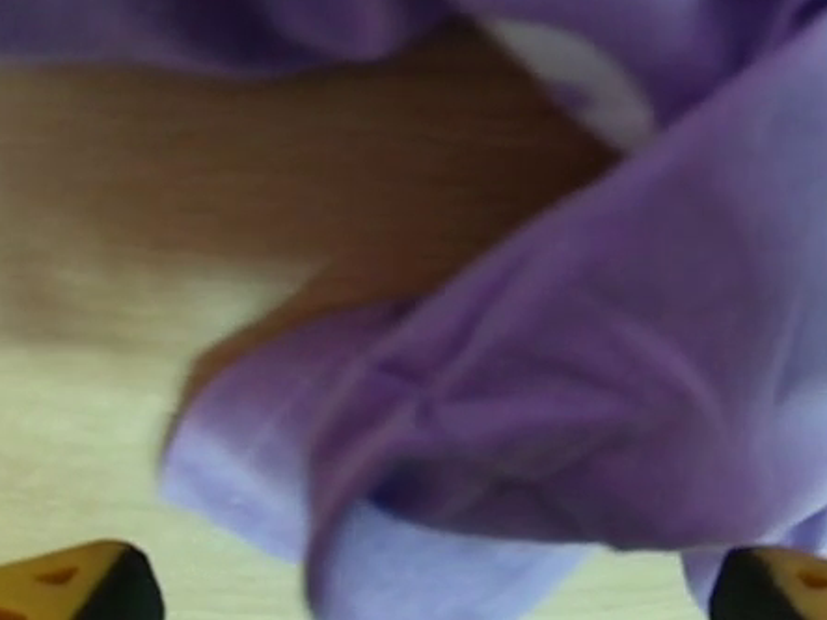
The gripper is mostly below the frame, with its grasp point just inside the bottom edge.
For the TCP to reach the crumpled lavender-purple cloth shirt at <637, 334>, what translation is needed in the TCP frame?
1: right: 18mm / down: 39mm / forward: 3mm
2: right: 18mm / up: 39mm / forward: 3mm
2

